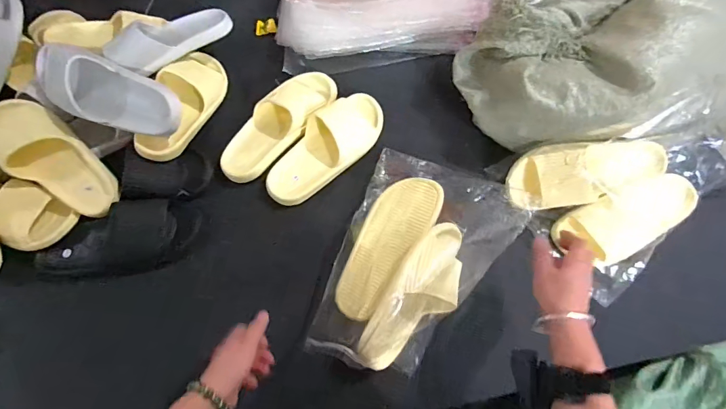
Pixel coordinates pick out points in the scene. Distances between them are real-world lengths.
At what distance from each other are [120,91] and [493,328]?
0.728 meters

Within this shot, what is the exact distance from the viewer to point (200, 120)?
735 millimetres

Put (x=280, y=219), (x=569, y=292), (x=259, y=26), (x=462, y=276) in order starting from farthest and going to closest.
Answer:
(x=259, y=26), (x=280, y=219), (x=462, y=276), (x=569, y=292)

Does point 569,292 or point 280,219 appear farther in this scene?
point 280,219

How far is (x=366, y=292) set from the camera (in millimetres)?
618

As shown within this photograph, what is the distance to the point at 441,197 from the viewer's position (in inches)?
24.53

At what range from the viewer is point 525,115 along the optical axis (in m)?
0.645

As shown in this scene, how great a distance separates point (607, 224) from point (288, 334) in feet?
1.824

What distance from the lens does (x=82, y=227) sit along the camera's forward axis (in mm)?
686

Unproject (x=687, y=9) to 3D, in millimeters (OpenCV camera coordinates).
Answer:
(507, -304, 611)

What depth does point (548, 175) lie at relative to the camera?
654 millimetres

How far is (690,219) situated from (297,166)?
2.216 ft

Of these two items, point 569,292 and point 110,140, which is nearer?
point 569,292

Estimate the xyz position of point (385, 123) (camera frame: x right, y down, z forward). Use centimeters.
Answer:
(4.2, -15.6, 75.3)

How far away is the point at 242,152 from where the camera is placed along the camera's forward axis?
720mm

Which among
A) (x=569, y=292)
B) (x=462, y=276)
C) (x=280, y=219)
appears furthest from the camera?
(x=280, y=219)

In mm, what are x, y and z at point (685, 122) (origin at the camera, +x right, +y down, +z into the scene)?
(473, -121, 575)

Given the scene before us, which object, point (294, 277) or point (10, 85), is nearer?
point (294, 277)

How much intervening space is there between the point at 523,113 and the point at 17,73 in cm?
94.6

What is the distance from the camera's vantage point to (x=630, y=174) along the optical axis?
651 millimetres

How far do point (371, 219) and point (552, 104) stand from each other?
1.100 feet

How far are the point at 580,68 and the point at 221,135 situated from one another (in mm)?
636

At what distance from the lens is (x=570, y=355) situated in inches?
16.75
